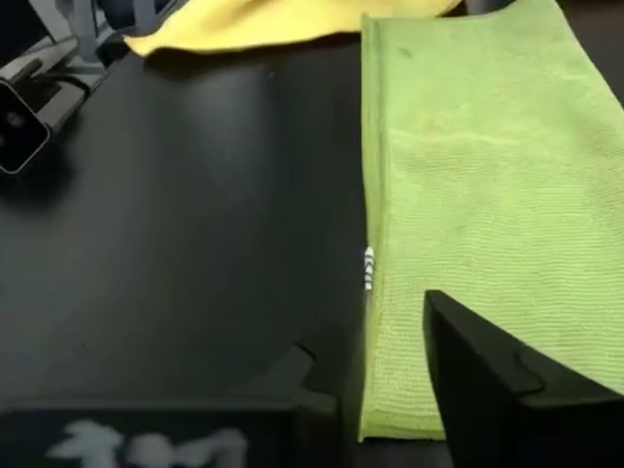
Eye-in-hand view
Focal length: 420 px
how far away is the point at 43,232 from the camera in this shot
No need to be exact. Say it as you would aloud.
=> twenty-four centimetres
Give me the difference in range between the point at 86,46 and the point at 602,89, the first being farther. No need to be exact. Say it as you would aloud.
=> one hundred four centimetres
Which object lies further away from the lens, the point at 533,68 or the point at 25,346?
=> the point at 533,68
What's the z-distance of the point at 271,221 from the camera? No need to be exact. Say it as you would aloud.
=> twenty-two centimetres
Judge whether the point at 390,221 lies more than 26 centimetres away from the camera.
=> no
